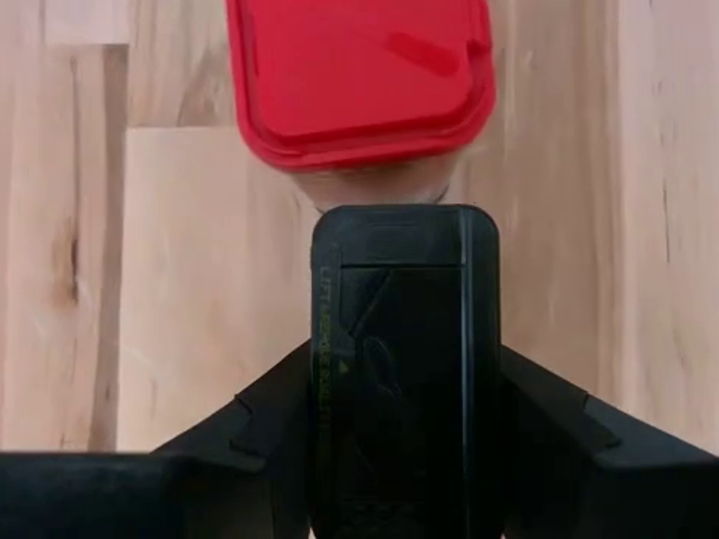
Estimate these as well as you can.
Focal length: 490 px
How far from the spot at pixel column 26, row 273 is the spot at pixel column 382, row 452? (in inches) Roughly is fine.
Roughly 6 inches.
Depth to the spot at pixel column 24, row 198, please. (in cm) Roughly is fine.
Approximately 18 centimeters.
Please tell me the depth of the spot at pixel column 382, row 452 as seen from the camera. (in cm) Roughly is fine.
Approximately 8 centimeters.
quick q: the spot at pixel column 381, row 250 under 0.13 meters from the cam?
Yes.
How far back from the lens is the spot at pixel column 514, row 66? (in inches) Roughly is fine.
Roughly 6 inches from the viewpoint.
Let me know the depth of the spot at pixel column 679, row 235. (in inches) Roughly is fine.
I'd estimate 6 inches.
